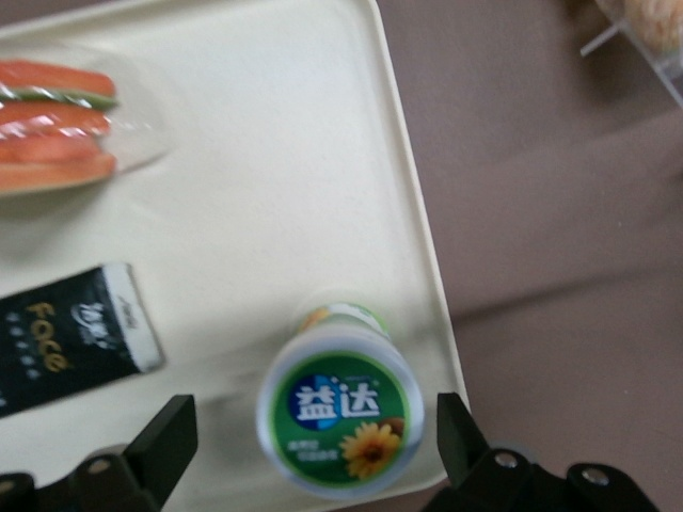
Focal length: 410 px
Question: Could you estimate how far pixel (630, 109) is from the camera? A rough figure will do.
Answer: approximately 21 centimeters

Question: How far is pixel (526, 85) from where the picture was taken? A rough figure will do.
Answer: approximately 21 centimeters

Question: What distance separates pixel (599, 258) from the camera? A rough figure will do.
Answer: approximately 21 centimeters

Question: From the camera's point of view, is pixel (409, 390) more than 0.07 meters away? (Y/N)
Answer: Y

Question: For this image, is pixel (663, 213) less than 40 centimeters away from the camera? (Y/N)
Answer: Y

